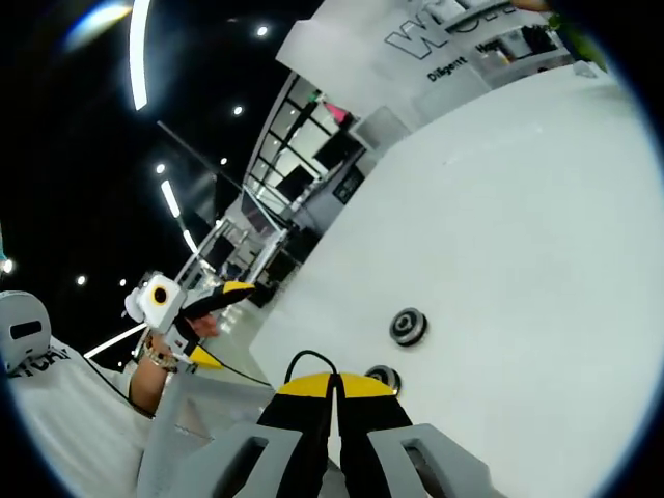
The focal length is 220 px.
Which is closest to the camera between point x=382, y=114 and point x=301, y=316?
point x=301, y=316
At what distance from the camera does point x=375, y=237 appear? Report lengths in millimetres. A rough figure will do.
about 467 millimeters
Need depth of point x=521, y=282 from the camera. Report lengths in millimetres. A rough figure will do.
about 153 millimeters
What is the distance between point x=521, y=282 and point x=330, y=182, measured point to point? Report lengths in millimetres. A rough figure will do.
about 2196 millimeters
